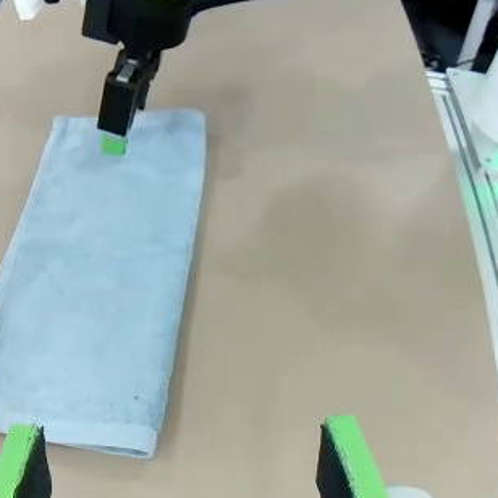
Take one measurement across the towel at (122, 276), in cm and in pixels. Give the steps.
Actual span ≈ 17.0 cm
Opposite edges: (5, 252), (186, 290)
Span in the image = √((186 − 5)² + (290 − 252)²) = 185 px
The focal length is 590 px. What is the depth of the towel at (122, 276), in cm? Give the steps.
Depth = focal length × actual span / span in the image = 590 × 17.0 / 185 = 54.2 cm
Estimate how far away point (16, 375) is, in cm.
45.5
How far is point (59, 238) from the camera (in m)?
0.531
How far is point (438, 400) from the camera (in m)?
0.438
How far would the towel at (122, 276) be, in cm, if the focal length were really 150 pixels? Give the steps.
Depth = focal length × actual span / span in the image = 150 × 17.0 / 185 = 13.8 cm
